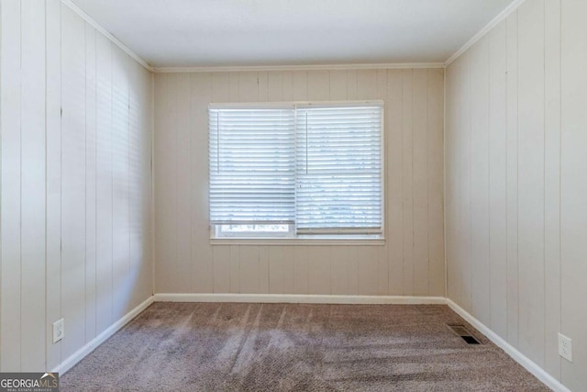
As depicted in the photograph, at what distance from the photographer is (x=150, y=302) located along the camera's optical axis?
3277mm

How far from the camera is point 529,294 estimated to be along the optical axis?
6.62 feet

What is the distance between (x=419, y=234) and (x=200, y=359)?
2.40 meters

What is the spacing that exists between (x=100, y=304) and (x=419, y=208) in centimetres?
310

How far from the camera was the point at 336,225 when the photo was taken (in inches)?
128

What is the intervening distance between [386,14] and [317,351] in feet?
8.51

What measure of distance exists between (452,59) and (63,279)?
3.83m

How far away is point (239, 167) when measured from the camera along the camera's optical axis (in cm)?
328

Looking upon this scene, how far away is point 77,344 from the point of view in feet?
7.18

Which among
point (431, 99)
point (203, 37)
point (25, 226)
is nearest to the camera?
point (25, 226)

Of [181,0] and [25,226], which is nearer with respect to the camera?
[25,226]

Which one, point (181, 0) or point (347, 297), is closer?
point (181, 0)

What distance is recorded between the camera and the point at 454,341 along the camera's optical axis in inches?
96.2

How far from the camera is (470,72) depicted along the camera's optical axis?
2.75 m

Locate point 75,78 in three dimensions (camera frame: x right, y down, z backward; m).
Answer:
(-1.57, -0.85, -2.19)

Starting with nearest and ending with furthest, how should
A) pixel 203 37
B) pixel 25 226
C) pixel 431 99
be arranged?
1. pixel 25 226
2. pixel 203 37
3. pixel 431 99

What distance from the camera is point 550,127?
1.83 meters

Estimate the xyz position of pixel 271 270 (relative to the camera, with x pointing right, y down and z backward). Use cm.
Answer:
(-25, 81, -331)

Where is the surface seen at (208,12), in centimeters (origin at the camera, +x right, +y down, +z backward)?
(-63, -136, -225)

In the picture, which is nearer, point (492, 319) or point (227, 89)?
point (492, 319)

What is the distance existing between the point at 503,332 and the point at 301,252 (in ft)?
6.09

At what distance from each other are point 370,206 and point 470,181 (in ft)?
3.14

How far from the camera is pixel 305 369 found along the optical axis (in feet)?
6.77
